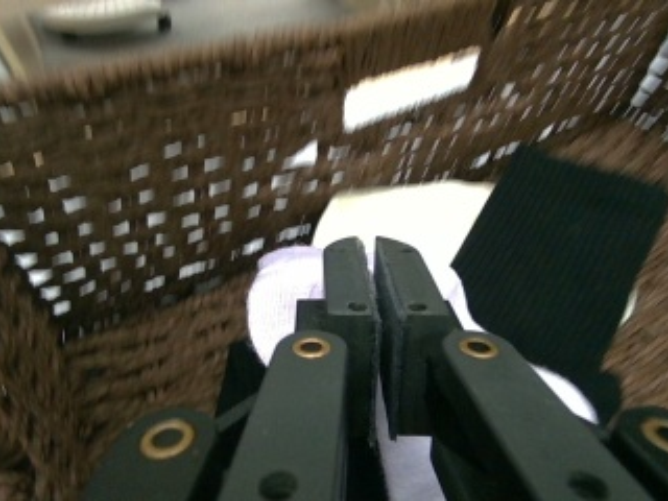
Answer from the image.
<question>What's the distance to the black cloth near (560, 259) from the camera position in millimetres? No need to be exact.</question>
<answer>200</answer>
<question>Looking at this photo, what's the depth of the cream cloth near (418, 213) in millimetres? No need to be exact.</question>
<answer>220</answer>
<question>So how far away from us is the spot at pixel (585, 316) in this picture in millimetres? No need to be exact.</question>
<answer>189</answer>
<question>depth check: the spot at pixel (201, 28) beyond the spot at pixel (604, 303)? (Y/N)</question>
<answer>Y</answer>
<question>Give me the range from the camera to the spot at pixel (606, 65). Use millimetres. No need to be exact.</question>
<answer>270</answer>
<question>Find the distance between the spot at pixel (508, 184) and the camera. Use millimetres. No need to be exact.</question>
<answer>222</answer>
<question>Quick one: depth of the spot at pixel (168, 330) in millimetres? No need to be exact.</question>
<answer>205</answer>
